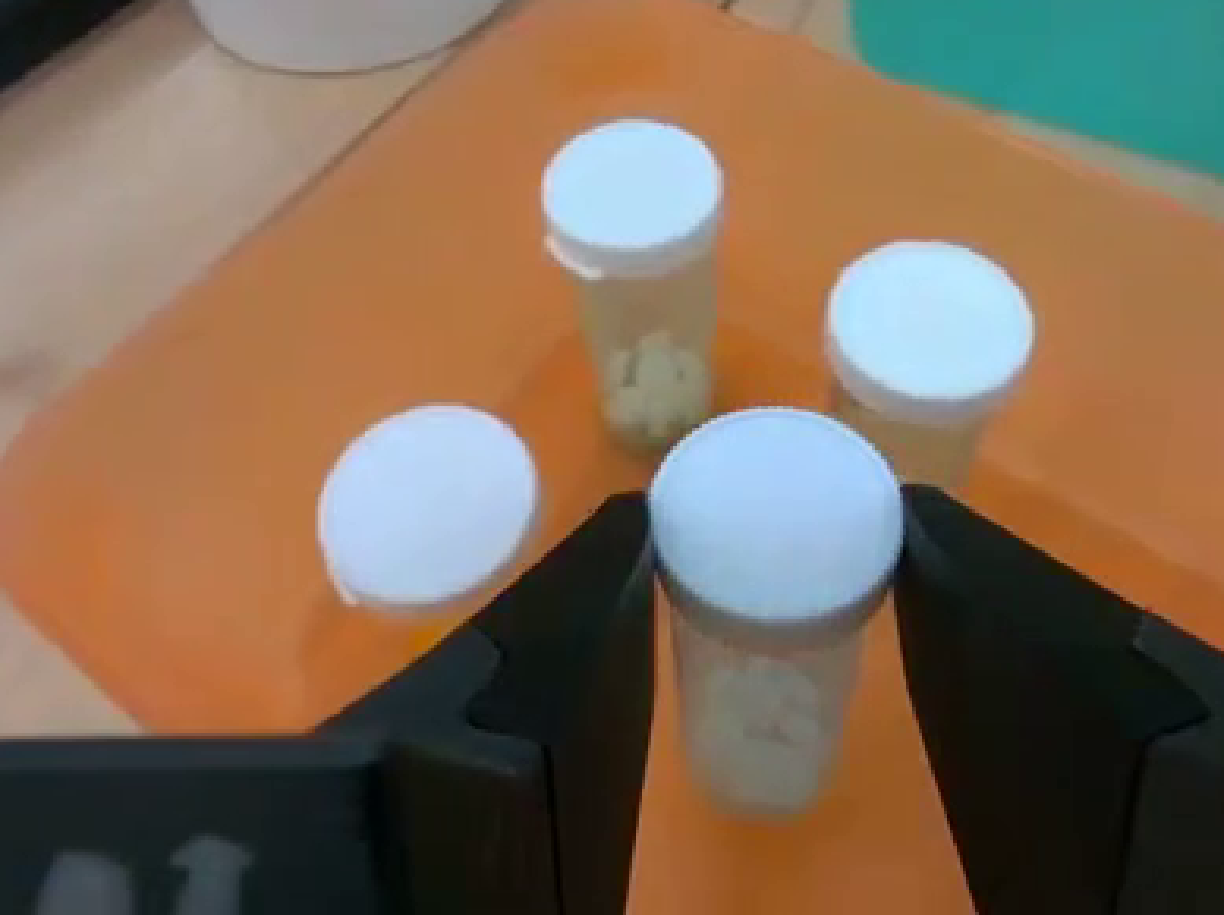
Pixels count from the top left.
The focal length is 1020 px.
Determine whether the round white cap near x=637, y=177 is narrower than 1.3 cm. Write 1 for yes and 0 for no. 0
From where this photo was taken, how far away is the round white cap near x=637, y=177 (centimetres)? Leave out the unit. 14.8
